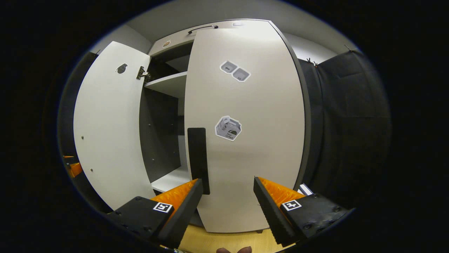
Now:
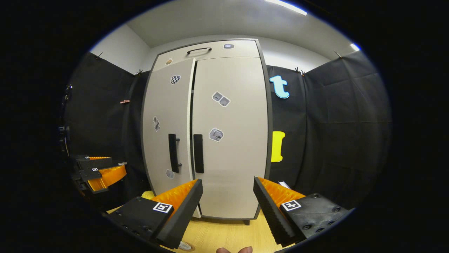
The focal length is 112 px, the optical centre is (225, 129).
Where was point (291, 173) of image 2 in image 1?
[307, 173]
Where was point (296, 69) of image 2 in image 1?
[308, 59]
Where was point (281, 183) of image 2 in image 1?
[301, 187]
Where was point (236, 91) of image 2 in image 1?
[256, 66]
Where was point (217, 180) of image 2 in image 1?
[229, 193]
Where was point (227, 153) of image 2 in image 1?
[245, 156]
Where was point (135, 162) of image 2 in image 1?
hidden
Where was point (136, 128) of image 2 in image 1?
hidden
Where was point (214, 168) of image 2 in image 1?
[225, 177]
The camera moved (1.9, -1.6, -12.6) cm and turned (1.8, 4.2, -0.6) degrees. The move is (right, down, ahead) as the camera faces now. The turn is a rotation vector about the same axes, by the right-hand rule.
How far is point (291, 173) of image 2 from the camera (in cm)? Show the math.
Match in image 1: (307, 173)
Lens distortion: too large to triangulate
Depth ~ 93.3 cm
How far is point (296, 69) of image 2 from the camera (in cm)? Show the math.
Match in image 1: (308, 59)
Lens distortion: too large to triangulate
Depth ~ 97.2 cm
